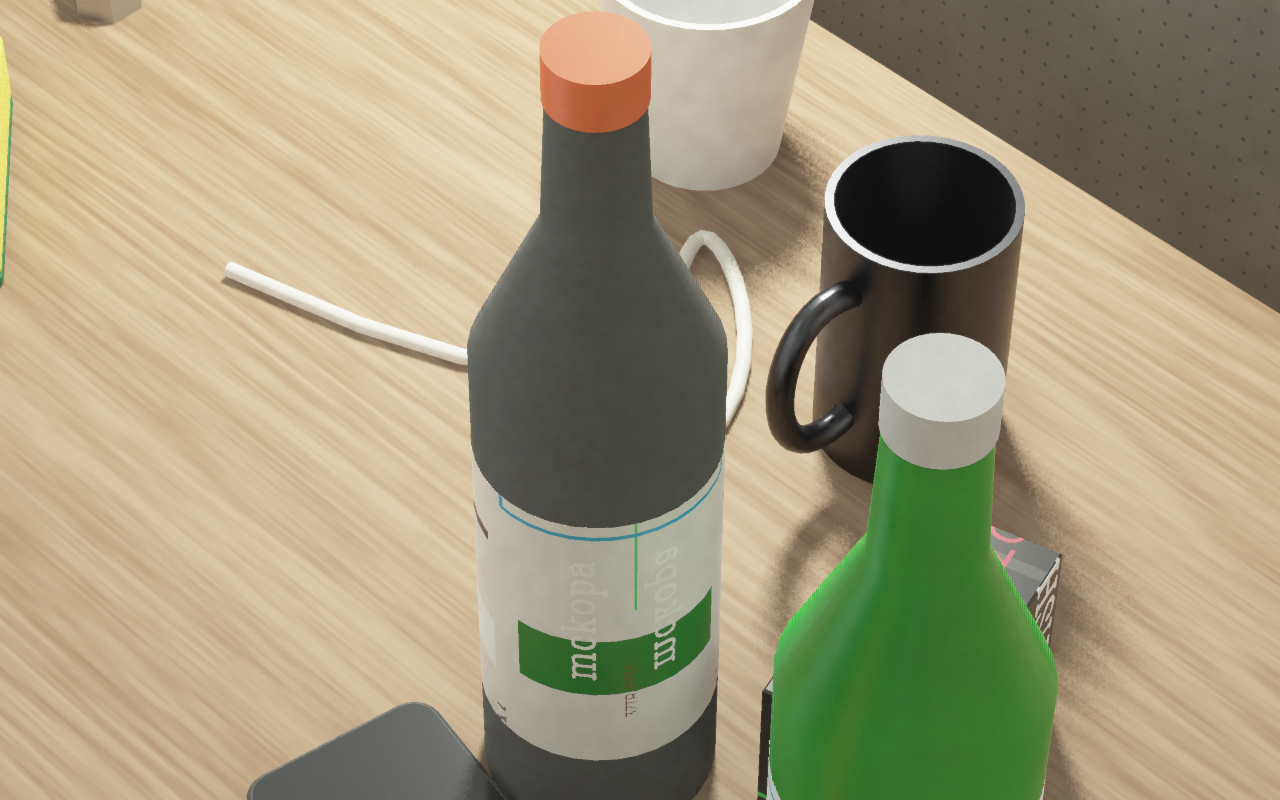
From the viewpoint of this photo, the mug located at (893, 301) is 46.1 inches away.
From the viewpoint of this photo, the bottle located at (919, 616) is 35.2 inches away.
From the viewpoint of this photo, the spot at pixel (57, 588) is 47.4 inches away.
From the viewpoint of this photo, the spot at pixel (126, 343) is 50.6 inches away.
